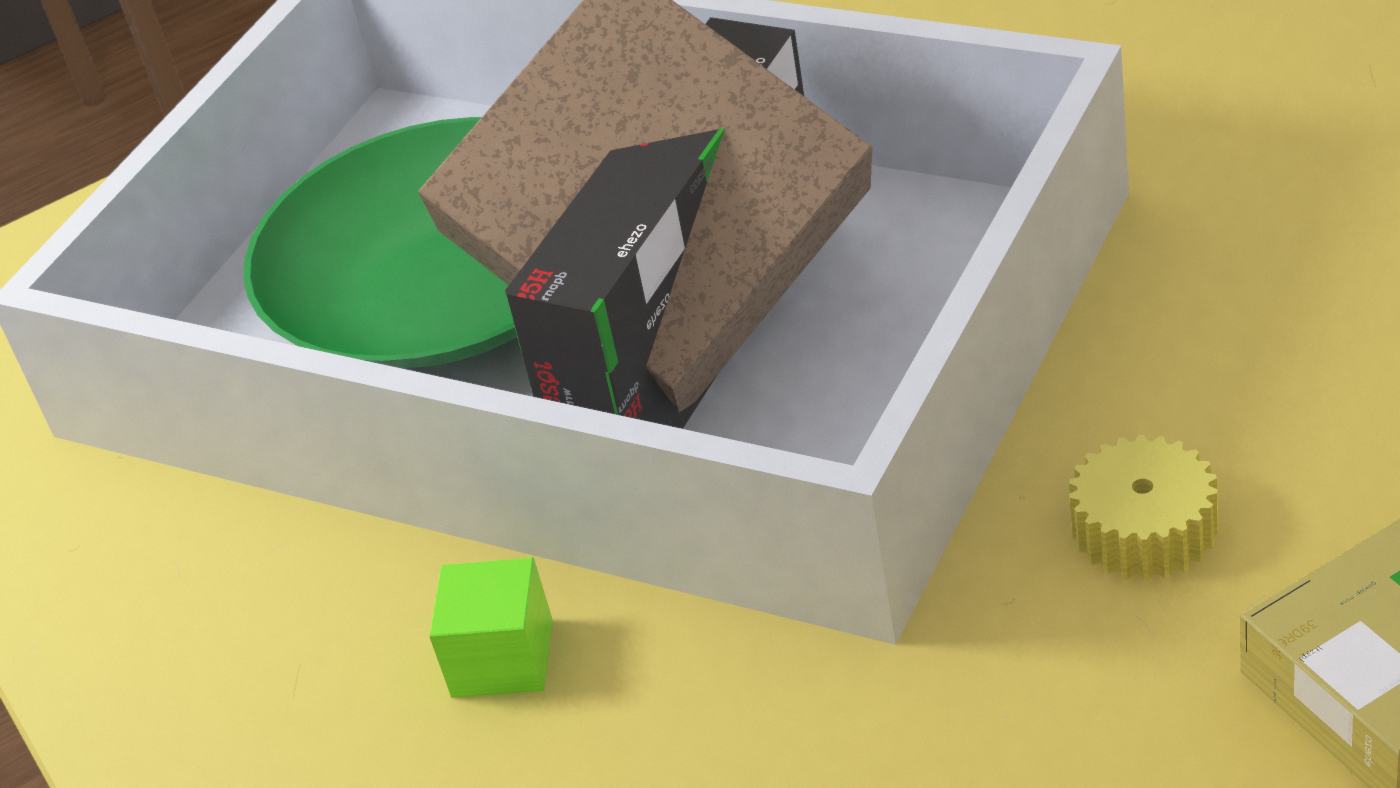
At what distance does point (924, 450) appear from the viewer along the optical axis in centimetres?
82.6

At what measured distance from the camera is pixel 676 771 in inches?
31.93

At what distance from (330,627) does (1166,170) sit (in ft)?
1.304

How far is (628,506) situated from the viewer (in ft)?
2.789

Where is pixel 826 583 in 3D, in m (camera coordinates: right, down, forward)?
(0.044, 0.066, 0.830)

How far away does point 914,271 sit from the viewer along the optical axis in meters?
0.978

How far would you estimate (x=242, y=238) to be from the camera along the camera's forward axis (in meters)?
1.067

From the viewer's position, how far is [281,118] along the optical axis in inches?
42.40

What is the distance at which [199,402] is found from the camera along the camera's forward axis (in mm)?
927

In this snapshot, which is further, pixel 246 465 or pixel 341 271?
pixel 341 271

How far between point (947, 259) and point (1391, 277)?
17.6cm

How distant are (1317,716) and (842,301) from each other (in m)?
0.285

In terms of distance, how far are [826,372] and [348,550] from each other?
7.83 inches

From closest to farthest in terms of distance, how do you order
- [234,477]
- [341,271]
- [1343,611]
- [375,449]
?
[1343,611] → [375,449] → [234,477] → [341,271]

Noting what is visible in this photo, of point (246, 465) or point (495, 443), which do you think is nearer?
point (495, 443)

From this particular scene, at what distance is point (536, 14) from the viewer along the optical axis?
1062 millimetres

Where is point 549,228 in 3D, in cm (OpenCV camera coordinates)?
(-5.7, -6.3, 90.2)
